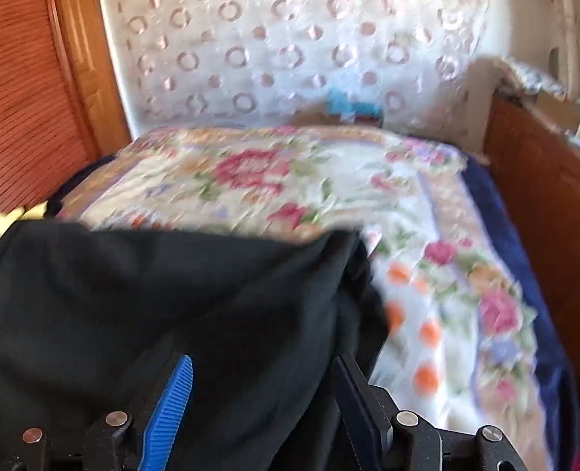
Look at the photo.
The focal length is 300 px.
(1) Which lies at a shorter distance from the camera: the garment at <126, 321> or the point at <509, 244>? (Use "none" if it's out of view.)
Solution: the garment at <126, 321>
